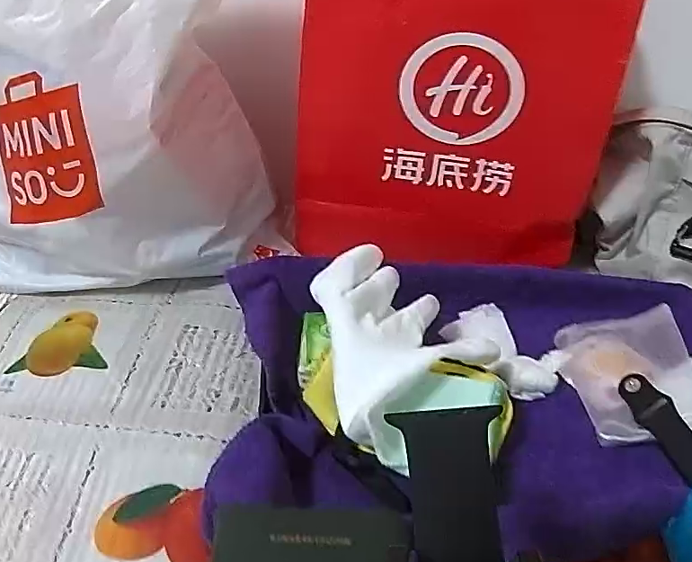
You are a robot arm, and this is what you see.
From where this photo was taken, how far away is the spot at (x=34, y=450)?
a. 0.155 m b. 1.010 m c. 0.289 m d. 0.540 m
c. 0.289 m
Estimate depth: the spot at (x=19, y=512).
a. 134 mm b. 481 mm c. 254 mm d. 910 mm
c. 254 mm
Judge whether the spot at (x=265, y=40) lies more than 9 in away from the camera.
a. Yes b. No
a. Yes
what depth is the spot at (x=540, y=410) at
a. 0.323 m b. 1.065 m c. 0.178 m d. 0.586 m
a. 0.323 m
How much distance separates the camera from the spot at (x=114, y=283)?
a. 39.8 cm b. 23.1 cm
a. 39.8 cm
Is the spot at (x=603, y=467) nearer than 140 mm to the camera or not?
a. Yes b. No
b. No
